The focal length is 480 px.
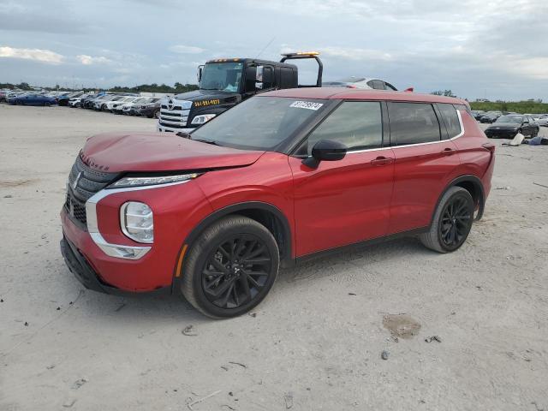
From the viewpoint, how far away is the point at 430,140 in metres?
4.98

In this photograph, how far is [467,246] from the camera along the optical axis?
567 centimetres

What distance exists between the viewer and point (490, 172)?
18.7ft

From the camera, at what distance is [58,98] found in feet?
148

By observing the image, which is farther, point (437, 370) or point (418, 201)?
point (418, 201)

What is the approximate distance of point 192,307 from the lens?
152 inches

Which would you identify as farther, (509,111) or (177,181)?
(509,111)

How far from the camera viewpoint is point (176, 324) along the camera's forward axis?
11.8 feet

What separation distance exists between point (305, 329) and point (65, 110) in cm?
3980

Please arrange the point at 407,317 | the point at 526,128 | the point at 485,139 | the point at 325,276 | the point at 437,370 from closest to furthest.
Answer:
the point at 437,370, the point at 407,317, the point at 325,276, the point at 485,139, the point at 526,128

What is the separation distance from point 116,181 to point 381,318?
227 cm

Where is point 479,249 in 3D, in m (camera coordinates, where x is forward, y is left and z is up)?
(5.55, -2.38, -0.51)

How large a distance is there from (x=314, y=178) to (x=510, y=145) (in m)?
19.3

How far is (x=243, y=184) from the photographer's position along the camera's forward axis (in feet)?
11.6

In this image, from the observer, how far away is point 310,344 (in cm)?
336

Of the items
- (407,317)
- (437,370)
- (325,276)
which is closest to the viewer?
(437,370)

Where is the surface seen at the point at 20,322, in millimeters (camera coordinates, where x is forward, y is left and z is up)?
(3512, 1852, -856)

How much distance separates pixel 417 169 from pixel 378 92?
850mm

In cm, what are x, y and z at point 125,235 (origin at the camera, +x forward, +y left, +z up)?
(324, 100, -20)

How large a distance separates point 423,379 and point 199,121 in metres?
10.2

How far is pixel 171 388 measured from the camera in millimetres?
2830

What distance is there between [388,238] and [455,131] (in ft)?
5.14
